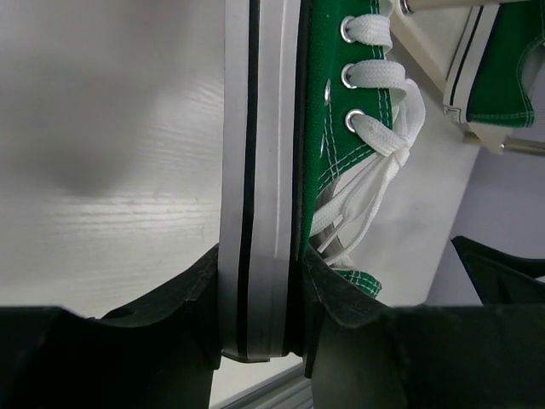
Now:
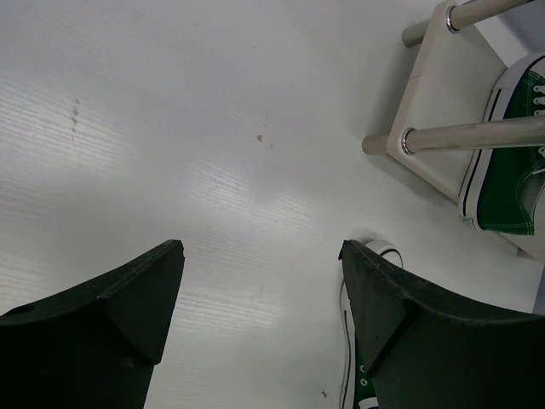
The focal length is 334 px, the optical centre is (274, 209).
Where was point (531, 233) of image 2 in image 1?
[530, 124]
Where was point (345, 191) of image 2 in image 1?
hidden
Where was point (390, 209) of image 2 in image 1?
hidden
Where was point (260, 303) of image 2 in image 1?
[202, 250]
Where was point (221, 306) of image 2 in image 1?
[146, 267]
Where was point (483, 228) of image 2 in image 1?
[468, 120]
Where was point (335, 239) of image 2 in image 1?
hidden
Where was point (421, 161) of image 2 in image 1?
[418, 26]
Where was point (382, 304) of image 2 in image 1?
on the gripper
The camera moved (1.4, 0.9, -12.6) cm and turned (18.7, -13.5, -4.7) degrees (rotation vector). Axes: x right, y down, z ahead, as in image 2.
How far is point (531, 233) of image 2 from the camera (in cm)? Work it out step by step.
Same point in image 1: (530, 124)
Lens distortion: small
With the camera's turn undone = (530, 124) rotated by (-18.7, 13.5, 4.7) degrees = (680, 258)
Parallax in x = 680 - 531 = 149 px
Pixels from centre = 680 - 274 = 406 px
Depth = (focal length * move right - pixels from centre * move ahead) / parallax = (334 * 1.4 - 406 * (-12.6)) / 149 = (467.6 - (-5115.6)) / 149 = 5583.2 / 149 = 37.5 cm
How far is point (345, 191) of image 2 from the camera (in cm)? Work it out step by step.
Same point in image 1: hidden, so can't triangulate
Depth ~ 41.6 cm
